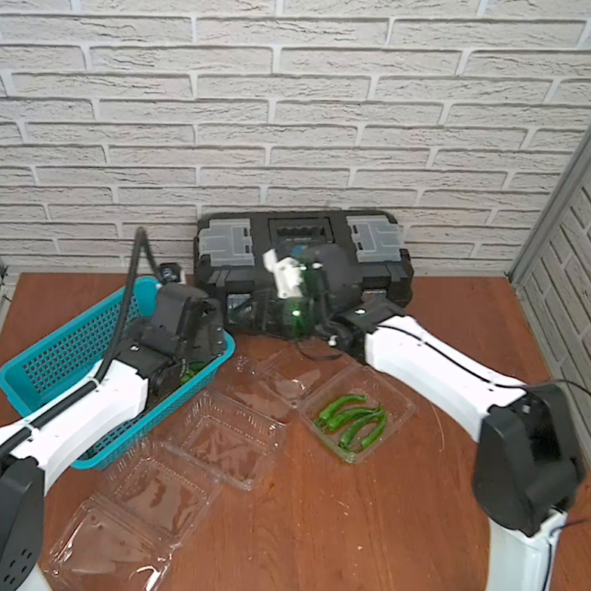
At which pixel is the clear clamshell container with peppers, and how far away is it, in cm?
(126, 533), 83.4 cm
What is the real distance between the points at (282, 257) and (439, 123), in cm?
43.9
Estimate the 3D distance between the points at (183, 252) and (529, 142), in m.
0.721
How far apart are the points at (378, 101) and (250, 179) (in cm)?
27.7
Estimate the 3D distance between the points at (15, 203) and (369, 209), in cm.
74.0
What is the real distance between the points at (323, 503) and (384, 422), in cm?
18.9
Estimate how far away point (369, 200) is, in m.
1.134
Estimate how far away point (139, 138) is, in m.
1.026
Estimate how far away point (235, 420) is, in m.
0.973
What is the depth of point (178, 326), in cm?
67.7
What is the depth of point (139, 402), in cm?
61.8
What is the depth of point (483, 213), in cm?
115.3
